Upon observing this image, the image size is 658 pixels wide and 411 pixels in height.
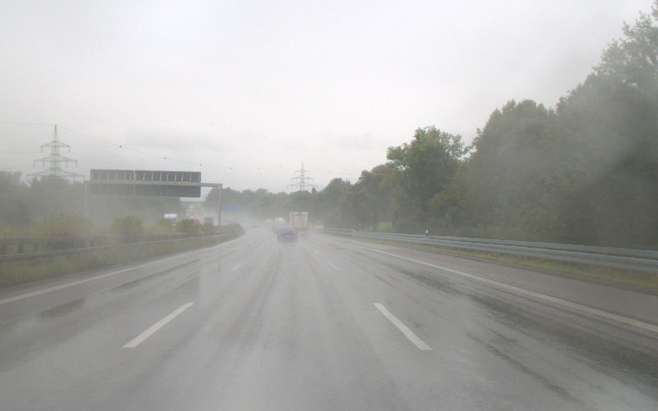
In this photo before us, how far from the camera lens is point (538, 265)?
92.5ft

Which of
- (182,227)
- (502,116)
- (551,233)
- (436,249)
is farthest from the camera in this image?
(502,116)

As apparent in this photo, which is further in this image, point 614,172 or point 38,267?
point 614,172

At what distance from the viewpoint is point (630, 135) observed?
1465 inches

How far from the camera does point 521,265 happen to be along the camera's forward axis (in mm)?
28950

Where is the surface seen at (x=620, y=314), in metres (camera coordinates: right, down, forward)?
(5.14, 1.83, 13.81)

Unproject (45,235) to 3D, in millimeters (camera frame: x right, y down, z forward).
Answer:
(-9022, 920, 24697)

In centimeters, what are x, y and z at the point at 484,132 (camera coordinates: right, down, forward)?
(1556, -692, 7875)

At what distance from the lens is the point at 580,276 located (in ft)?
75.6

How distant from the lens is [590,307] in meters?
15.2

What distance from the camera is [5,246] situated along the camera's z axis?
63.1 ft

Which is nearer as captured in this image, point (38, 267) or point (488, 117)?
point (38, 267)

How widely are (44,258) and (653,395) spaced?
62.8 feet

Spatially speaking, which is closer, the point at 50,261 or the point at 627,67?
the point at 50,261

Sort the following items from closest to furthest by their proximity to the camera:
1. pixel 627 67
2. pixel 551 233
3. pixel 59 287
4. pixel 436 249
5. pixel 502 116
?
pixel 59 287
pixel 627 67
pixel 551 233
pixel 436 249
pixel 502 116

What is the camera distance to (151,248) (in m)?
39.4

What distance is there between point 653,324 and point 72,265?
17867 mm

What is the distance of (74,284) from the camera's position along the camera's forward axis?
20.8 meters

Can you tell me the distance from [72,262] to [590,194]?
968 inches

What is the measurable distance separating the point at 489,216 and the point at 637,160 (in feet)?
99.0

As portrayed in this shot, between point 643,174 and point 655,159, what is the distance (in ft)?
2.89

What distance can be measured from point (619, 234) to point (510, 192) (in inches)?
1472

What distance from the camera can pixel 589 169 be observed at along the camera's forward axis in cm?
3966
